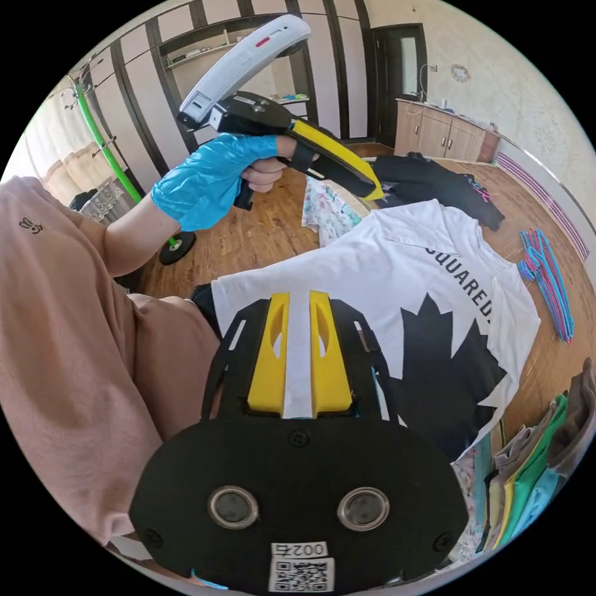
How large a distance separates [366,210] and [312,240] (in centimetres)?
74.2

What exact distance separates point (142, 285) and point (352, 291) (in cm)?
175.7

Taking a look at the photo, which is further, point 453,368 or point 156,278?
point 156,278

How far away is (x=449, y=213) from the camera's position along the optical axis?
392 millimetres

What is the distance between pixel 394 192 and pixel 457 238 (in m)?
0.237

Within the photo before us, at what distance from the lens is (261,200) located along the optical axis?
153.4 centimetres

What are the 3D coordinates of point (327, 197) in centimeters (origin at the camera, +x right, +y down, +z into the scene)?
(10.6, -36.0, 59.3)

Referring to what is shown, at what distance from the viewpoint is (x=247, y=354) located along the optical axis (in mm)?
75

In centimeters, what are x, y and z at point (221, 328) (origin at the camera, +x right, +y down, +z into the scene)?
(-10.5, 4.2, 23.9)

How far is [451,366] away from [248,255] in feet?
3.915

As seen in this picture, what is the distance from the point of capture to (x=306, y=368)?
208 millimetres

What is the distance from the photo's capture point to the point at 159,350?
0.165 meters

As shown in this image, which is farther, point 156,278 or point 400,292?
point 156,278

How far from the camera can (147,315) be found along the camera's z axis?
0.182 m

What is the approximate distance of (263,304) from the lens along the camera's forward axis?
103 mm

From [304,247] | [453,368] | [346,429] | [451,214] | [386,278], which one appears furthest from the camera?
[304,247]

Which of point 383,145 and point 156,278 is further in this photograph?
point 383,145

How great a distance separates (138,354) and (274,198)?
1674mm

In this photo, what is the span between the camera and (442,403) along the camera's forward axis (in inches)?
7.95

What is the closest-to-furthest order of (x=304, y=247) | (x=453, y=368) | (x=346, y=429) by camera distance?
(x=346, y=429)
(x=453, y=368)
(x=304, y=247)

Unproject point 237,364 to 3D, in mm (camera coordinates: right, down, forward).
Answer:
(-25, 28, 71)

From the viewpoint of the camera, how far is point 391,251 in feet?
1.183

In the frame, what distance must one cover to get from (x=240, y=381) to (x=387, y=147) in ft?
11.067
